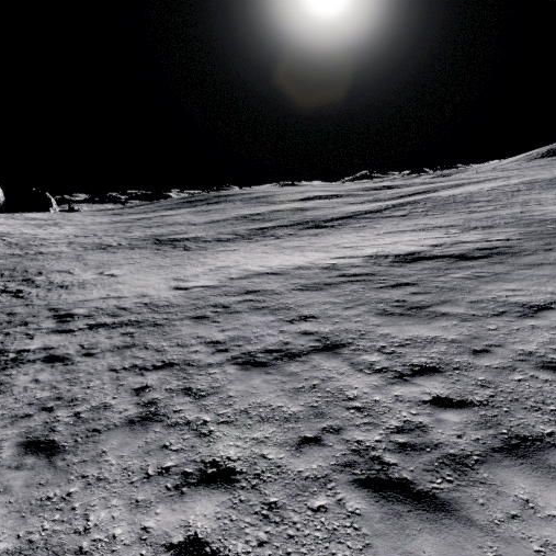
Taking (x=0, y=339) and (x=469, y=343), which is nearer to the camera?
(x=469, y=343)

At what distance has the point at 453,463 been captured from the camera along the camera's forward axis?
4.63 m

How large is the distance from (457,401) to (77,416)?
6.91 m

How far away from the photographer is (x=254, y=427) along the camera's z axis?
5.92 m

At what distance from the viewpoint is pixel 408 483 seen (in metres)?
4.46

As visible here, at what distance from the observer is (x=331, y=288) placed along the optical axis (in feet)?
42.8

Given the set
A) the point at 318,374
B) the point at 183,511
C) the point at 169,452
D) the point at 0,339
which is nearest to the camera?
the point at 183,511

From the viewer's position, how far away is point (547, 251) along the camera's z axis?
1290 centimetres

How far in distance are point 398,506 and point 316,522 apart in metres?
0.96

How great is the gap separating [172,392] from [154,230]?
1449 inches

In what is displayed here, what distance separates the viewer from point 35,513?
4.84m

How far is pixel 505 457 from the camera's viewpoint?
15.1 ft

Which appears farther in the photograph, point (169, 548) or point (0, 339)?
point (0, 339)

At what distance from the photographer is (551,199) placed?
2255cm

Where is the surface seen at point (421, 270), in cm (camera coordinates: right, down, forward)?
(561, -34, 1373)

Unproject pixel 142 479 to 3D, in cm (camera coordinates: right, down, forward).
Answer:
(-192, 283, 515)

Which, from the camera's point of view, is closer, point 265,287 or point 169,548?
point 169,548

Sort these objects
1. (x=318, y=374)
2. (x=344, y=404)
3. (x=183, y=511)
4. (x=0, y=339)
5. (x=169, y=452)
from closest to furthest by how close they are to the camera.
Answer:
(x=183, y=511) < (x=169, y=452) < (x=344, y=404) < (x=318, y=374) < (x=0, y=339)

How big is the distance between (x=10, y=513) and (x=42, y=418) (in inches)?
97.2

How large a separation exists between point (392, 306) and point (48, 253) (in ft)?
101

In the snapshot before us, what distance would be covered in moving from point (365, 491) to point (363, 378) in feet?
8.33

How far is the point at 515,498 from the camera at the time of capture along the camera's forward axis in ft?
13.3

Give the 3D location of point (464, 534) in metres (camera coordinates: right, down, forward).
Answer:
(1.90, 2.61, 3.77)
